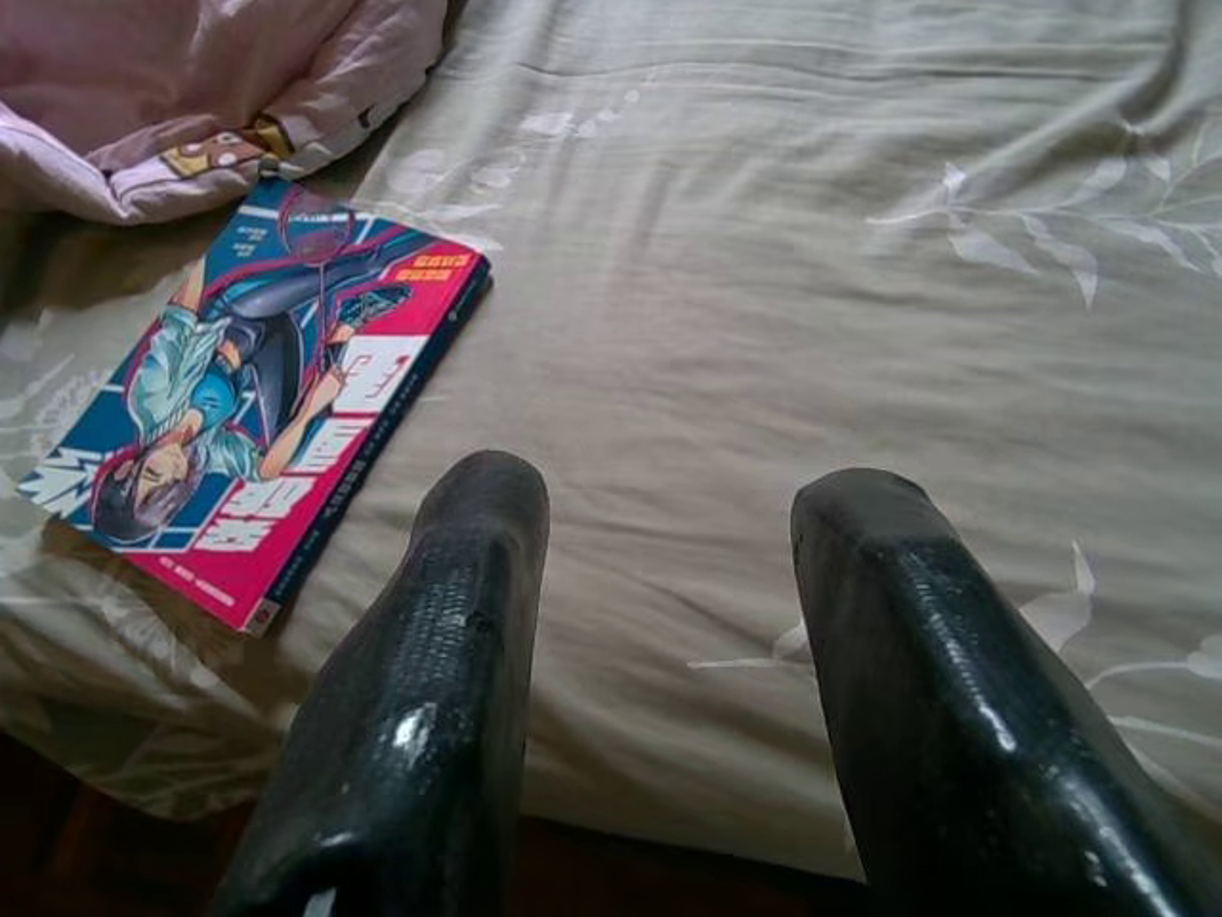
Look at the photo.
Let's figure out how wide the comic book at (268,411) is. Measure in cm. about 20.2 centimeters
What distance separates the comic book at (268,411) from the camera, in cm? about 36.4 centimeters
